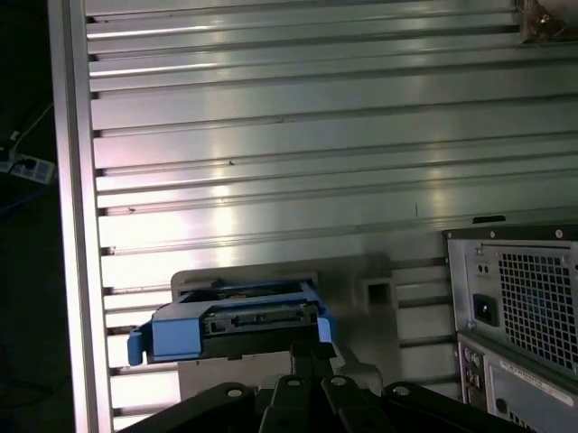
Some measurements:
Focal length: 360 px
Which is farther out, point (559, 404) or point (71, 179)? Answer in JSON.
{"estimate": "point (71, 179)"}

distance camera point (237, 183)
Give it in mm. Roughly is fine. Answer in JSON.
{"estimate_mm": 364}

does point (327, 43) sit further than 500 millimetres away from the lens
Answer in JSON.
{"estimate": false}

